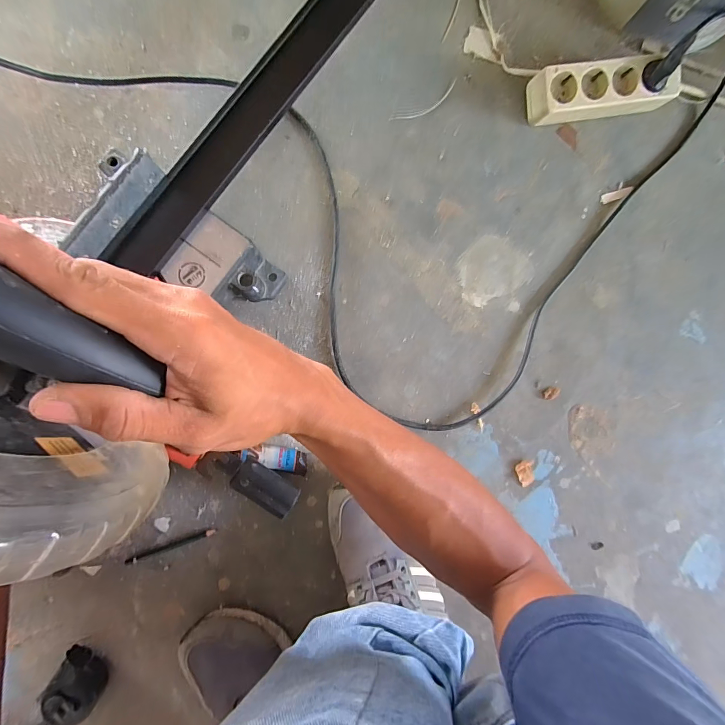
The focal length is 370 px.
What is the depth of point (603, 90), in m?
0.475
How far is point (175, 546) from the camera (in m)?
0.448
